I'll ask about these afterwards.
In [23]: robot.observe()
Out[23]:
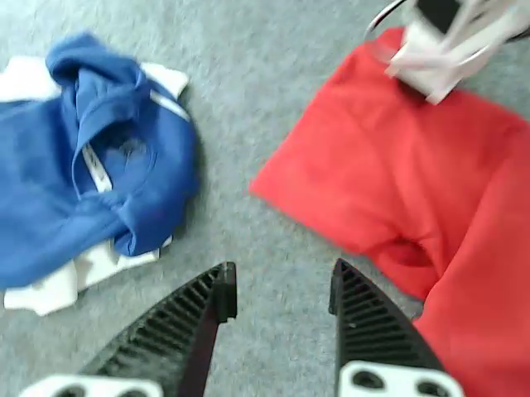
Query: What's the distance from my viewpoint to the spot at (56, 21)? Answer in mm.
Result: about 396 millimetres
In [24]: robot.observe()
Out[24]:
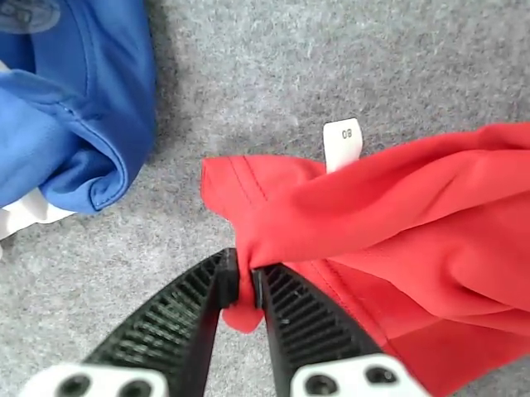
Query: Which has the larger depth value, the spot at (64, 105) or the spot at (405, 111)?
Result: the spot at (405, 111)
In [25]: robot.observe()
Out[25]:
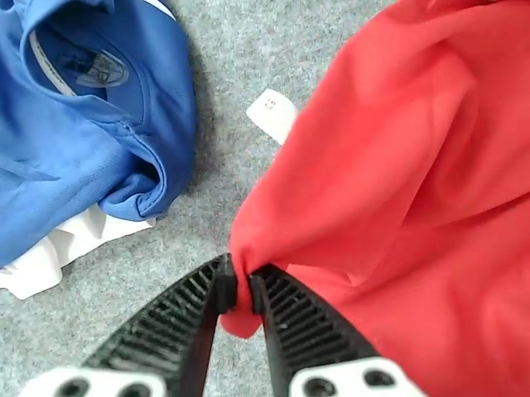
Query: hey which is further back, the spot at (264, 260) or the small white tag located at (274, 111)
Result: the small white tag located at (274, 111)
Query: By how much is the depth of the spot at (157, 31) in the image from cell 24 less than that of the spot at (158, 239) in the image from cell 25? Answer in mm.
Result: 51 millimetres
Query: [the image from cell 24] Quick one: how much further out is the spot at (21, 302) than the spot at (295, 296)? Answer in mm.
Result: about 110 millimetres
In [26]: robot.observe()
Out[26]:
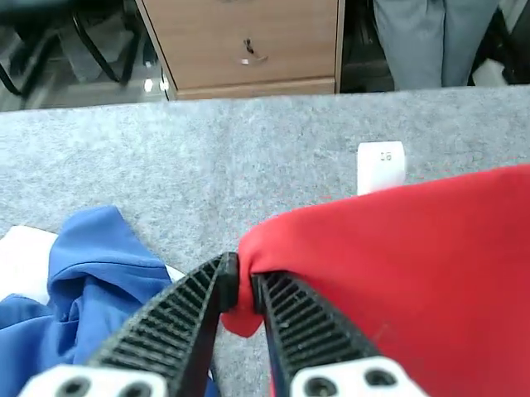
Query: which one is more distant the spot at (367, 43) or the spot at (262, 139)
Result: the spot at (367, 43)
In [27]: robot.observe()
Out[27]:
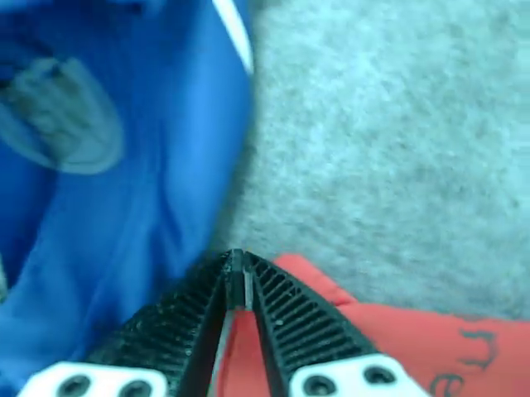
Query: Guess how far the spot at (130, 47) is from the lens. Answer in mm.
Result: about 98 millimetres
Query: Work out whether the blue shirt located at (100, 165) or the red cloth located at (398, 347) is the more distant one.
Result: the red cloth
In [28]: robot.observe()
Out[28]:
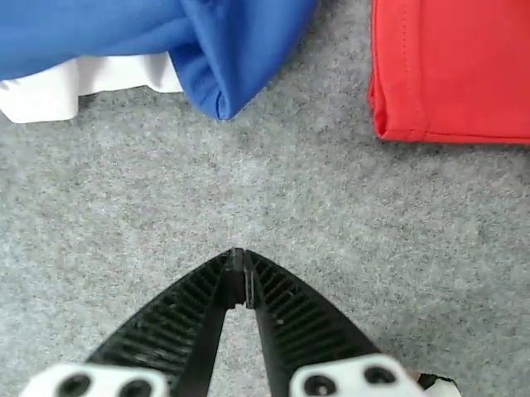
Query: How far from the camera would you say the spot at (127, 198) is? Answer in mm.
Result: about 194 millimetres
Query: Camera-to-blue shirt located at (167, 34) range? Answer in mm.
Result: about 121 millimetres
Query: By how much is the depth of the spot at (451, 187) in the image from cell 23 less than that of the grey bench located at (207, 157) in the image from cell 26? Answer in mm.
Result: 70 millimetres
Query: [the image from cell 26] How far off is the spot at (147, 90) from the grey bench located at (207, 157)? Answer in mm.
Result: about 1147 millimetres
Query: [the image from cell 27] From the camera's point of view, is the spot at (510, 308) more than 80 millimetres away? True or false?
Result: true
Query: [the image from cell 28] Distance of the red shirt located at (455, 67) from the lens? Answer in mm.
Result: about 150 millimetres
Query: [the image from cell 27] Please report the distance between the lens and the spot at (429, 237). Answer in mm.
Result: about 134 millimetres
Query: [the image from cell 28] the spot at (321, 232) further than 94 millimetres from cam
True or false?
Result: true
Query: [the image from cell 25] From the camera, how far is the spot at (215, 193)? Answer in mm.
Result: about 219 millimetres
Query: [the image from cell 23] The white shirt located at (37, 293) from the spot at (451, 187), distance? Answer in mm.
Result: about 337 millimetres
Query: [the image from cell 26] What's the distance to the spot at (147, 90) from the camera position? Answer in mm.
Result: about 1377 millimetres
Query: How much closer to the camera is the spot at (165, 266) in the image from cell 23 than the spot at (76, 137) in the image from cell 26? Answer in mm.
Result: 63 millimetres
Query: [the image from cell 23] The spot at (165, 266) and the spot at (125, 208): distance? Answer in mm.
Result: about 61 millimetres
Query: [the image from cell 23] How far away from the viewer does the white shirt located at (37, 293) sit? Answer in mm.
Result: about 314 millimetres
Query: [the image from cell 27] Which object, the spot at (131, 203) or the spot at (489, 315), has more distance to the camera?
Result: the spot at (489, 315)
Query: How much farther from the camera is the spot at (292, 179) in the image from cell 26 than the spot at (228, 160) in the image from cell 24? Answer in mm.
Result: 139 millimetres
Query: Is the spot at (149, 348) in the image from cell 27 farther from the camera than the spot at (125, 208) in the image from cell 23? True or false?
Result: false
